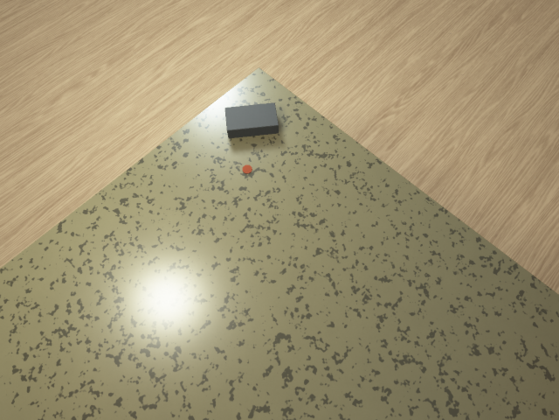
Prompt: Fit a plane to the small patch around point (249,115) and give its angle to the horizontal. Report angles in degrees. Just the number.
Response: 0

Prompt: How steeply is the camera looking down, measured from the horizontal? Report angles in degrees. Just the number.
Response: 67

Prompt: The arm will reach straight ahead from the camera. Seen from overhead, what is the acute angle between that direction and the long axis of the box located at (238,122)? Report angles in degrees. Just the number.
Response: 81

